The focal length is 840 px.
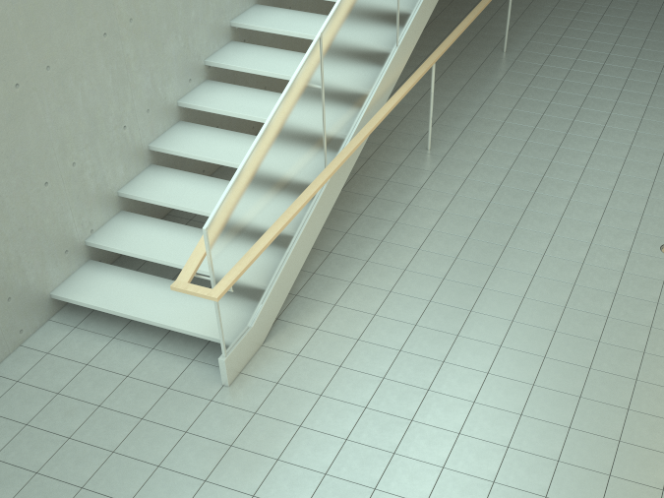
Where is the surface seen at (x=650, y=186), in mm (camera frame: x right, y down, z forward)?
(2913, -563, 7856)

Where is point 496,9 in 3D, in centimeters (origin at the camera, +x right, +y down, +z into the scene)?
(215, -299, 1182)

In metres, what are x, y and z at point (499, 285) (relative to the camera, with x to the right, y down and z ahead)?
(1.30, 0.28, 6.56)

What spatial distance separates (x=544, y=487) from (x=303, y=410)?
1.63 m

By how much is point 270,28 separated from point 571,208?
3007 millimetres

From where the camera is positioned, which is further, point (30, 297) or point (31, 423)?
point (30, 297)

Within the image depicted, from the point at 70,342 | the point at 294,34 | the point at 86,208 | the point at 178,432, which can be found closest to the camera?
the point at 178,432

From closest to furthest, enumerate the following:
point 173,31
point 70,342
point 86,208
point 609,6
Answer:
point 70,342
point 86,208
point 173,31
point 609,6

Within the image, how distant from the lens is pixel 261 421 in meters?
5.33

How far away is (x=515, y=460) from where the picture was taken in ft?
16.3

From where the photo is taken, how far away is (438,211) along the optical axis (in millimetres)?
7535

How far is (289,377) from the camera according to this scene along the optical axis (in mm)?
5694

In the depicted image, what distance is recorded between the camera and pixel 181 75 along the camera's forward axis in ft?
24.5

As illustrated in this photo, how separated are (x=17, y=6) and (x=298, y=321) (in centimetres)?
257

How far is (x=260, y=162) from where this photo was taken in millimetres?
5558

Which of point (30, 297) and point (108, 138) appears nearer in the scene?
point (30, 297)

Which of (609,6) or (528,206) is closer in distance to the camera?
(528,206)

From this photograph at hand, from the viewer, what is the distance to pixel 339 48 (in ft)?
21.0

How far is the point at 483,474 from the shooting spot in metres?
4.87

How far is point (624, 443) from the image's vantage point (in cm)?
507

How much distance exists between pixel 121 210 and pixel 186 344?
1457 mm

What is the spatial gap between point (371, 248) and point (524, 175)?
6.22ft

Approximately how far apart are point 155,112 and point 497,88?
4.12 m
